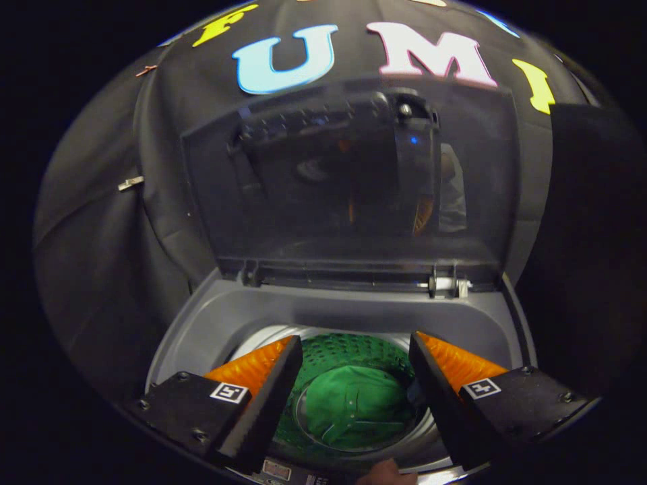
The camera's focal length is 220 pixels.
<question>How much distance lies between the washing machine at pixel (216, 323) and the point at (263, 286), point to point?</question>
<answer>The distance is about 10.1 centimetres.</answer>
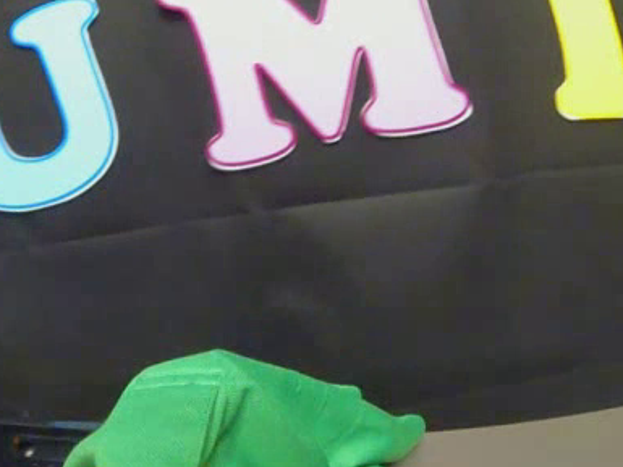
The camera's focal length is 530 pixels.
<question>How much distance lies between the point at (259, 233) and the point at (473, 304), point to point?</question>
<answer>The distance is about 34.5 centimetres.</answer>
